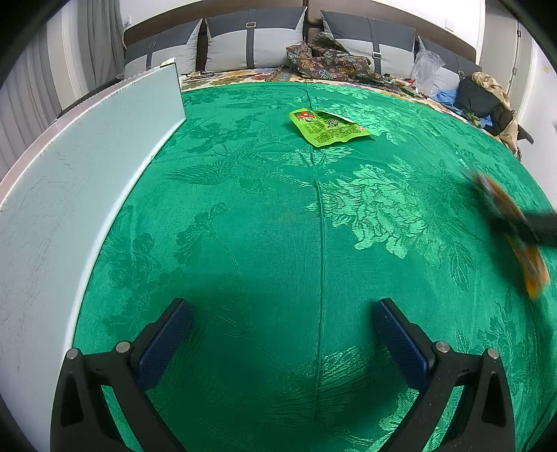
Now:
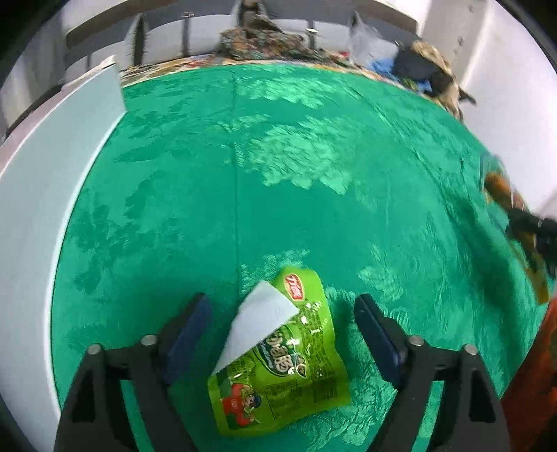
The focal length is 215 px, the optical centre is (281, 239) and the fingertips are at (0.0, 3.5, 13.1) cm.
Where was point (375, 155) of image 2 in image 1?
[463, 213]
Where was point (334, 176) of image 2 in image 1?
[428, 242]
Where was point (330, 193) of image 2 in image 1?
[425, 264]
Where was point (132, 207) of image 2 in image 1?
[185, 245]
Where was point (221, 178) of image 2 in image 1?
[302, 228]
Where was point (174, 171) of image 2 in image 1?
[241, 206]
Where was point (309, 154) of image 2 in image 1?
[403, 209]
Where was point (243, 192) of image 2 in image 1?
[331, 252]
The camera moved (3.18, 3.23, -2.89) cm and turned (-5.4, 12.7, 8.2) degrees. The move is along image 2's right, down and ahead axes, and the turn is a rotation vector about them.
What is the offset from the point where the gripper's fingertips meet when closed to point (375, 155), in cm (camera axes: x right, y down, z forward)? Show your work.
In image 1: (463, 213)
Lens distortion: large, but it has little effect on this depth
With the camera's turn undone = (463, 213) rotated by (5.4, -12.7, -8.2) degrees = (390, 178)
Parallax in y = 178 - 155 = 23 px
Pixels from centre = 178 - 239 = -61 px
Depth = (focal length · move down - pixels from centre · move ahead) / parallax = (215 · 3.23 - (-61) · (-2.89)) / 23 = (694.45 - 176.29) / 23 = 518.16 / 23 = 22.5 cm
Right of the camera ≈ 11.1 cm
Down from the camera ≈ -10.0 cm
Offset = (right, down, depth) - fingertips = (11.1, -10.0, 22.5) - (0.0, 3.5, 13.1) = (11.1, -13.5, 9.4) cm
Would the fingertips close on that exact spot? no
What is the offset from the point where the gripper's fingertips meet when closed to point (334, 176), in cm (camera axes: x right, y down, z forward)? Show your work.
In image 1: (428, 242)
Lens distortion: too large to triangulate
Depth ≈ 19.0 cm
Right of the camera ≈ 4.9 cm
Down from the camera ≈ -5.8 cm
Offset = (right, down, depth) - fingertips = (4.9, -5.8, 19.0) - (0.0, 3.5, 13.1) = (4.9, -9.3, 5.9) cm
Would the fingertips close on that exact spot? no
